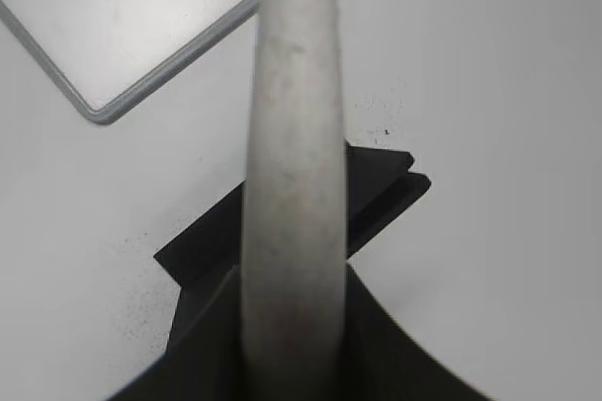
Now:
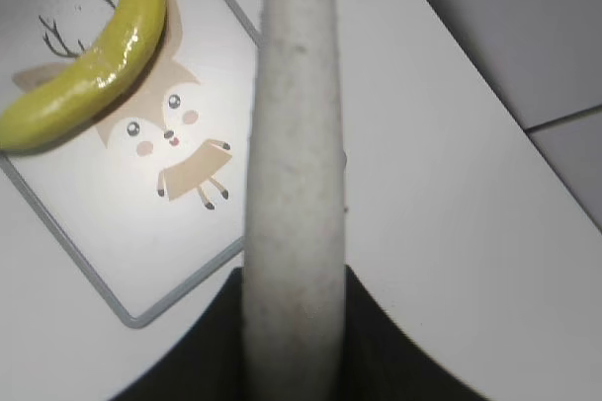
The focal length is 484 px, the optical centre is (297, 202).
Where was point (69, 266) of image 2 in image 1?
[10, 42]
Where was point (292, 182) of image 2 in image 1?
moved
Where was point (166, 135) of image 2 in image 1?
out of view
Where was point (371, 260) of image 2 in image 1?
[380, 56]
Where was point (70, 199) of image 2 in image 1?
out of view
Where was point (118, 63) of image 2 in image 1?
out of view
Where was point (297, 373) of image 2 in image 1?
moved
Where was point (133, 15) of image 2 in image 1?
out of view
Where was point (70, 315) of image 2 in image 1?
[18, 103]
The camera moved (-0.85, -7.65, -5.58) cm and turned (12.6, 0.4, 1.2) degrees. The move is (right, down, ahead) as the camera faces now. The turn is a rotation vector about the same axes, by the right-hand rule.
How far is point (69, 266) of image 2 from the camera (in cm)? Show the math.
In image 1: (10, 42)
Lens distortion: small
Without the rotation = (10, 42) rotated by (-12.6, -0.4, -1.2) degrees = (16, 159)
Shift in y = 159 − 266 = -107 px
Pixels from centre = 159 − 202 = -43 px
Depth = (focal length × move down − pixels from centre × move ahead) ÷ shift = (484 × (-7.65) − (-43) × (-5.58)) ÷ (-107) = (-3702.6 − 239.94) ÷ (-107) = -3942.54 ÷ (-107) = 36.8 cm
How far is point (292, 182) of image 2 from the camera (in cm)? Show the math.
In image 1: it moved, so can't triangulate
Estimated depth ≈ 8.6 cm
